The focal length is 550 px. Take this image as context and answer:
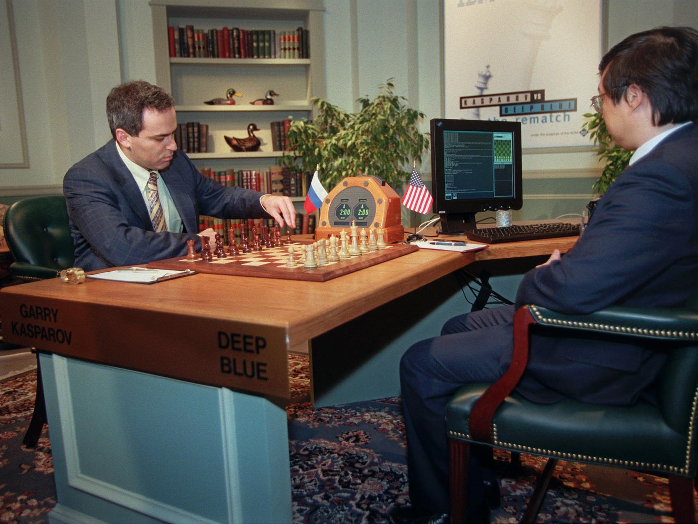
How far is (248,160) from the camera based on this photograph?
520 cm

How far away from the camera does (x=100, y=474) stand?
1576 mm

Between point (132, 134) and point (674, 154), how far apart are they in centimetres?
186

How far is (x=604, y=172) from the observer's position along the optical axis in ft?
10.9

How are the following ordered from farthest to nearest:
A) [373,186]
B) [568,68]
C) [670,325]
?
[568,68] → [373,186] → [670,325]

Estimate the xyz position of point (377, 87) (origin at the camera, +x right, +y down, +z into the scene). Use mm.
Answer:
(248, -1486, 4714)

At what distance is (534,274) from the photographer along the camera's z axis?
1356 mm

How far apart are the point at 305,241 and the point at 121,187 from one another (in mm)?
743

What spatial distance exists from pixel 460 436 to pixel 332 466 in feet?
2.94

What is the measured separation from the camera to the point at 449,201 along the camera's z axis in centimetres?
236

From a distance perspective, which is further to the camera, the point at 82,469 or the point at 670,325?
the point at 82,469

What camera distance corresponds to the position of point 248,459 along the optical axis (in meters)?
1.30

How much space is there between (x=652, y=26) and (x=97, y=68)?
4328 mm

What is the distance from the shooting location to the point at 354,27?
4.84 meters

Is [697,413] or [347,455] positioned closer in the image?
[697,413]

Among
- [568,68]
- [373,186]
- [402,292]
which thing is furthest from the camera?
[568,68]

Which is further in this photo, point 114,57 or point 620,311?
point 114,57

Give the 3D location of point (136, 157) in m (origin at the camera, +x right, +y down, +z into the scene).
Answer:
(-0.85, -0.42, 2.25)

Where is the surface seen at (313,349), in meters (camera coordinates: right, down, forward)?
(-0.16, 0.39, 2.45)

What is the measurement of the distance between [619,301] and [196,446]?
3.48 ft

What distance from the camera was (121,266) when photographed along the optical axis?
6.24ft

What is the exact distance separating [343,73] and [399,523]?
13.6 feet

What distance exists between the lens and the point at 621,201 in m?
1.21
